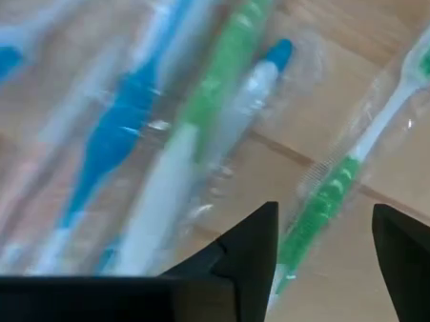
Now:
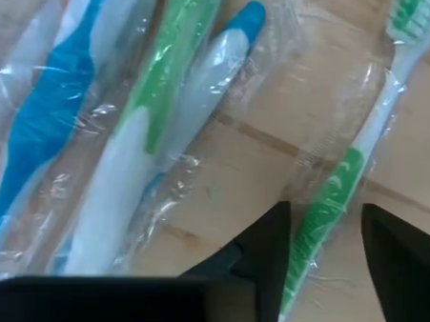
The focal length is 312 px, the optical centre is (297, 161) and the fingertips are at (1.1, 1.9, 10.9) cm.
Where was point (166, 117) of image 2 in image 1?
[209, 134]
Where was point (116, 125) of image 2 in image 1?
[168, 139]
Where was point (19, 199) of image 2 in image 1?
[91, 198]
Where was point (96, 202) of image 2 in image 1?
[146, 204]
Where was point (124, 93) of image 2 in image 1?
[175, 113]
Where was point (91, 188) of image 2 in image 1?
[142, 192]
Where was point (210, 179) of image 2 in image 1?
[240, 186]
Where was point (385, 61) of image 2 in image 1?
[389, 88]
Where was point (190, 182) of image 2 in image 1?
[223, 188]
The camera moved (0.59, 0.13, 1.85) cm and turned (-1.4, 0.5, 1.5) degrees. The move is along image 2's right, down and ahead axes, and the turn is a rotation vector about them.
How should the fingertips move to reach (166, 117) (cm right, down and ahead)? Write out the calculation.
Same point in image 1: (209, 134)
Lens distortion: small
Without the rotation = (209, 134) rotated by (1.4, -0.5, -1.5) degrees = (205, 129)
Shift in x = 205 - 166 = 39 px
Pixels from centre = 205 - 297 = -92 px
Depth = (focal length · move right - pixels from centre · move ahead) / shift = (312 · 0.59 - (-92) · 1.85) / 39 = (184.08 - (-170.2)) / 39 = 354.28 / 39 = 9.1 cm
Right of the camera = (x - centre x) · depth / focal length = (166 - 297) · 9.1 / 312 = -3.8 cm
Down from the camera = (y - centre y) · depth / focal length = (117 - 161) · 9.1 / 312 = -1.3 cm
Offset = (right, down, depth) - fingertips = (-3.8, -1.3, 9.1) - (1.1, 1.9, 10.9) = (-4.9, -3.2, -1.8) cm
Between the fingers? no
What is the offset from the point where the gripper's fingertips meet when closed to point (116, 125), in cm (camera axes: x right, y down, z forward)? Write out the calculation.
Same point in image 1: (168, 139)
Lens distortion: small
Without the rotation = (168, 139) rotated by (1.4, -0.5, -1.5) degrees = (164, 135)
Shift in x = 164 - 116 = 48 px
Pixels from centre = 164 - 297 = -133 px
Depth = (focal length · move right - pixels from centre · move ahead) / shift = (312 · 0.59 - (-133) · 1.85) / 48 = (184.08 - (-246.05)) / 48 = 430.13 / 48 = 9.0 cm
Right of the camera = (x - centre x) · depth / focal length = (116 - 297) · 9.0 / 312 = -5.2 cm
Down from the camera = (y - centre y) · depth / focal length = (125 - 161) · 9.0 / 312 = -1.0 cm
Offset = (right, down, depth) - fingertips = (-5.2, -1.0, 9.0) - (1.1, 1.9, 10.9) = (-6.3, -2.9, -1.9) cm
Between the fingers? no
